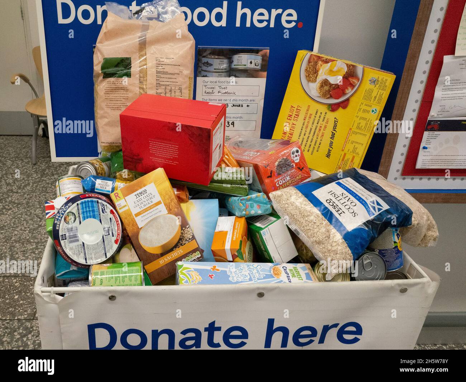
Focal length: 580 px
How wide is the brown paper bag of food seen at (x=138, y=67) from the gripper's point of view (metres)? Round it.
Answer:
0.27 metres
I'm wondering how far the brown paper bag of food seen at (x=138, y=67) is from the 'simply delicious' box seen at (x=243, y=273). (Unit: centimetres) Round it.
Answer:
57 centimetres
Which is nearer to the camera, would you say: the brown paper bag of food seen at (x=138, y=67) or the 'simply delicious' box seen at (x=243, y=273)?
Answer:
the 'simply delicious' box
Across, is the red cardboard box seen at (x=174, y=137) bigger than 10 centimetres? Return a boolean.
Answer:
true
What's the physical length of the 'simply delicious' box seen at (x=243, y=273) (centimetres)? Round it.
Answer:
28 centimetres
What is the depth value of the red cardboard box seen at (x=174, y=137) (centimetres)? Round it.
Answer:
123 centimetres
